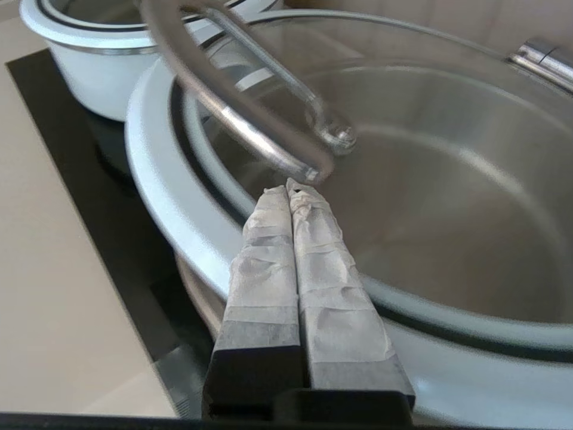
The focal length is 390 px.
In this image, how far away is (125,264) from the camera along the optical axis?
363mm

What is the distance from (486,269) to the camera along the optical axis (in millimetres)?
342

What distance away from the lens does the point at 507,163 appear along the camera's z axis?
37.6cm

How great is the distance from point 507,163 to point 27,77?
0.669 metres

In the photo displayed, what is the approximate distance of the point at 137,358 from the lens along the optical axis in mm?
307

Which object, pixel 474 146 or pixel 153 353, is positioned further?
pixel 474 146

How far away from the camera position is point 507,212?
1.206 ft

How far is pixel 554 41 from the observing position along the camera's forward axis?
1.215ft

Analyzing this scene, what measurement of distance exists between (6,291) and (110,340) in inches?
4.98

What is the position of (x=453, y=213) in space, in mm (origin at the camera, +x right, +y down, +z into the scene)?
(159, -1, 378)

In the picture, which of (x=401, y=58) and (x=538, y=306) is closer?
(x=538, y=306)

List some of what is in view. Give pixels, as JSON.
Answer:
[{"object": "curved steel bar handle", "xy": [233, 101]}]

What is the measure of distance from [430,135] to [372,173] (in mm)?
75

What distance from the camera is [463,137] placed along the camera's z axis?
397 mm

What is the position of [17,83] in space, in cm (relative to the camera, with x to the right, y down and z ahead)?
(-42.0, -20.5, 56.7)

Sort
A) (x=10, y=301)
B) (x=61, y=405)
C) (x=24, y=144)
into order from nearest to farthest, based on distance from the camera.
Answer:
(x=61, y=405) < (x=10, y=301) < (x=24, y=144)

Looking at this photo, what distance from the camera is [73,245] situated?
378 mm

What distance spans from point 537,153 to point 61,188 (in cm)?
48.8
